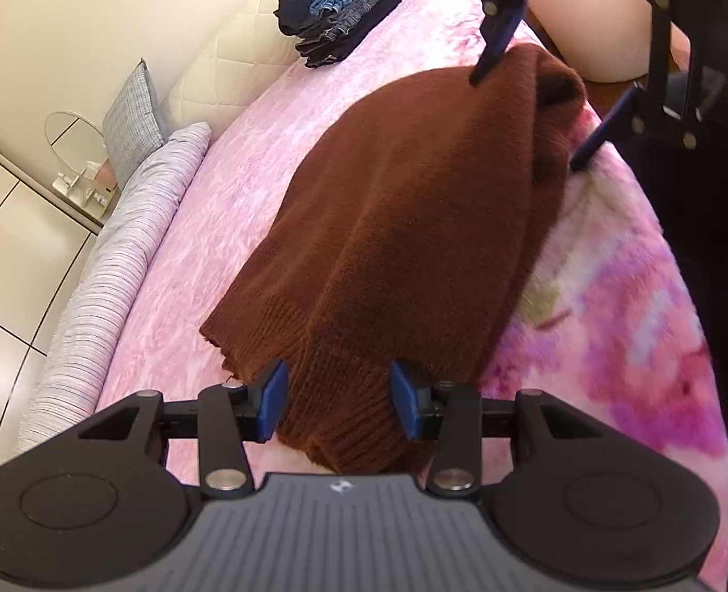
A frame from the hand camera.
Question: Guess how far pixel (x=570, y=205) is from the lens. Report lengths in cm. Tell me briefly.
Answer: I'd say 18.0 centimeters.

Question: Checking: how far is pixel (x=462, y=413) from my camera right now? Report lengths in cm. Tell me briefly.
Answer: The camera is 9.2 centimeters from pixel (x=462, y=413).

Question: From the camera, how far is pixel (x=573, y=572)? Report lengths in cm. Tell me briefly.
Answer: 3.9 centimeters, roughly.

Question: What's nearer the camera in this picture, pixel (x=551, y=386) or pixel (x=230, y=488)? Tell me briefly.
Answer: That's pixel (x=230, y=488).

Question: Quick one: depth of pixel (x=417, y=494)? Report lengths in cm. Tell me briefly.
Answer: Estimated at 6.2 centimeters.

